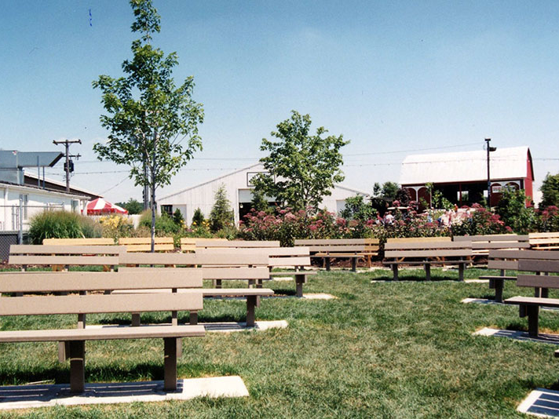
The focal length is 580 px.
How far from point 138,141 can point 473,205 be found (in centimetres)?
1090

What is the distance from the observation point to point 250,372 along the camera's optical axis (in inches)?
204

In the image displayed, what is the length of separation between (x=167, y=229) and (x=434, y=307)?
20.0 meters

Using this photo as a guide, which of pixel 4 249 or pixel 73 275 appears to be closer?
pixel 73 275

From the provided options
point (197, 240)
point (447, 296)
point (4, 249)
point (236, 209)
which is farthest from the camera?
point (236, 209)

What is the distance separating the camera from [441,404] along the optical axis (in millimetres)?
4403

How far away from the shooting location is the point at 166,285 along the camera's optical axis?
557 cm

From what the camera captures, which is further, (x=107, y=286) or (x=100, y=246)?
(x=100, y=246)

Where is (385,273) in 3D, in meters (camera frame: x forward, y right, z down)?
(14.13, 2.58, 1.56)

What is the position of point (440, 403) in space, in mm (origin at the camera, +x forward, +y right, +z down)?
(4419, 1228, 1486)

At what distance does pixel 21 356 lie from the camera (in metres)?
5.71

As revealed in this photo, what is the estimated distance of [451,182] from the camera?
44.2m

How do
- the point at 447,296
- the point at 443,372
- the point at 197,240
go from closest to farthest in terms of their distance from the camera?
the point at 443,372
the point at 447,296
the point at 197,240

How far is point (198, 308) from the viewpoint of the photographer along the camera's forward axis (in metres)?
5.10

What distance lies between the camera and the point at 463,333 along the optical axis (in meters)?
6.84

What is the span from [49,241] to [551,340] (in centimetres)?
1147

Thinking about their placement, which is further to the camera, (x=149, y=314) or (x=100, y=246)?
(x=100, y=246)

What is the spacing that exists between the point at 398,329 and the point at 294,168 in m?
27.8

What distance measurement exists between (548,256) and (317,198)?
2694 centimetres

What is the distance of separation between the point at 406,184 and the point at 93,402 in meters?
42.5

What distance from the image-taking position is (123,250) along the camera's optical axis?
8.86 metres

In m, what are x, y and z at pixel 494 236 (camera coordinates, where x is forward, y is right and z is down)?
(14.60, 5.43, 0.69)

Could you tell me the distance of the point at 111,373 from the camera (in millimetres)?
5049
